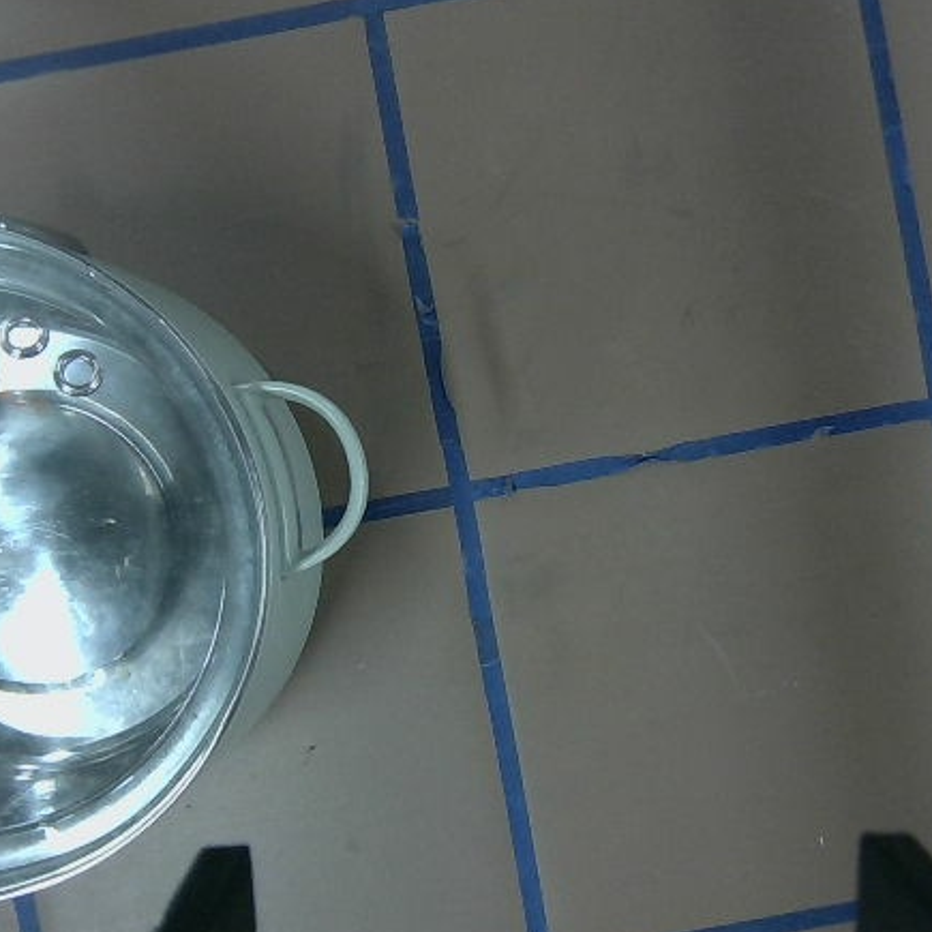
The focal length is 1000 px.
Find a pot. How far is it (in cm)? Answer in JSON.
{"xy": [58, 545], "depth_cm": 42.3}
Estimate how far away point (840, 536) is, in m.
0.480
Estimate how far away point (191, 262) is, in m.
0.474
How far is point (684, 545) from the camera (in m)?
0.480
